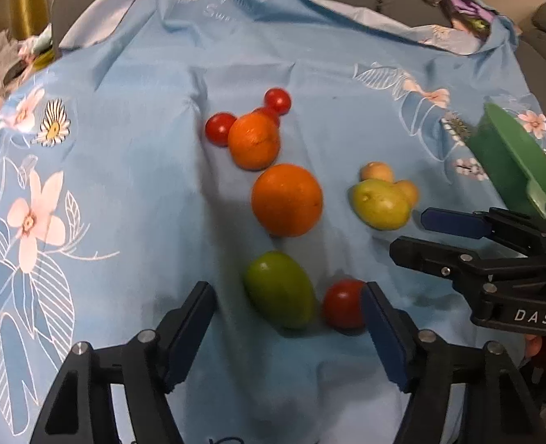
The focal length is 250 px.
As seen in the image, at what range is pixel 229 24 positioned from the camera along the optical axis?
12.49 inches

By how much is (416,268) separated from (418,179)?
128 mm

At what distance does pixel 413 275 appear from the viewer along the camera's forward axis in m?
0.163

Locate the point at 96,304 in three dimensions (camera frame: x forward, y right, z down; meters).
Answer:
(0.123, -0.111, 0.051)

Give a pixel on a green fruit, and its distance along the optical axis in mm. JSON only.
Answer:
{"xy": [279, 289], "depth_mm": 123}

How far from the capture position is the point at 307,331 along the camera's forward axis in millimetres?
131

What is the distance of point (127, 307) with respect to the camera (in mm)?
126

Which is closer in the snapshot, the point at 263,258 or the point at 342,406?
the point at 342,406

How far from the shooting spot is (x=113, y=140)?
0.585 feet

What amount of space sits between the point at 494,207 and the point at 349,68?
0.228 metres

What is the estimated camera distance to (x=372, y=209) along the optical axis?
165 mm

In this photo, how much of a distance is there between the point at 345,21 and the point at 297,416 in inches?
25.58

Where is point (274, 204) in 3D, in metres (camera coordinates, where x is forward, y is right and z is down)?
(0.140, 0.001, -0.010)

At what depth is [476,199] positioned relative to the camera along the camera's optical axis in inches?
7.62

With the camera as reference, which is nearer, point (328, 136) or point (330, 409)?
point (330, 409)

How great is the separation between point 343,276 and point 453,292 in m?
0.085

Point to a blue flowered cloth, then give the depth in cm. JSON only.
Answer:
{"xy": [126, 199], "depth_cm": 15.9}

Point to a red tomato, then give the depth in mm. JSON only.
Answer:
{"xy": [344, 303], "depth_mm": 126}

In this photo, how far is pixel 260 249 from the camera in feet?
0.527

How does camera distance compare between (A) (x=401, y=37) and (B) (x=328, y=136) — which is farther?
(A) (x=401, y=37)
